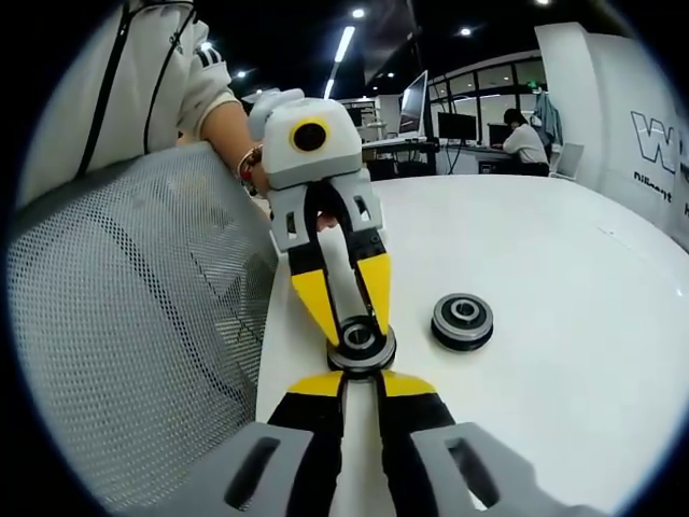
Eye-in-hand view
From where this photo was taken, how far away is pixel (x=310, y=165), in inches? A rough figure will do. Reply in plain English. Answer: The z-distance from the camera to pixel (x=310, y=165) is 6 inches.
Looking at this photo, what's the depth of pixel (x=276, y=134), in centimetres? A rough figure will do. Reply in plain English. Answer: Seen from the camera, pixel (x=276, y=134) lies at a depth of 13 centimetres.
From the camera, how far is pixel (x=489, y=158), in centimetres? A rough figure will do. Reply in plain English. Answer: The distance between the lens and pixel (x=489, y=158) is 166 centimetres.
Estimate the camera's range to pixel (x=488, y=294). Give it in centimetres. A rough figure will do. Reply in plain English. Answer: Seen from the camera, pixel (x=488, y=294) lies at a depth of 17 centimetres.
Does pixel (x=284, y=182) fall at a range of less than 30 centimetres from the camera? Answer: Yes.
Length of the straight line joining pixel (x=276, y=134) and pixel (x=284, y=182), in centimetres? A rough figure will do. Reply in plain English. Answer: From pixel (x=276, y=134) to pixel (x=284, y=182) it is 4 centimetres.
